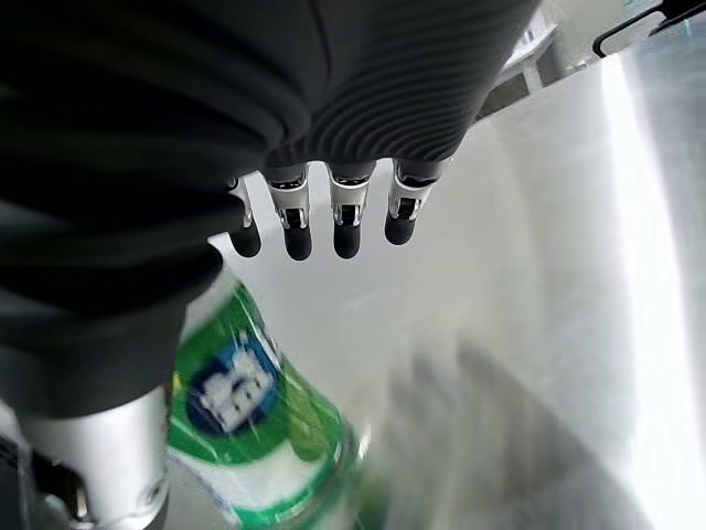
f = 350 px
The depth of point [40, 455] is 58 millimetres.
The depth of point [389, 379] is 178 millimetres.
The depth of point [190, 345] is 101 millimetres.
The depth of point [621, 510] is 91 millimetres.
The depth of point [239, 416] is 106 millimetres.
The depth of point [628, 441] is 101 millimetres.
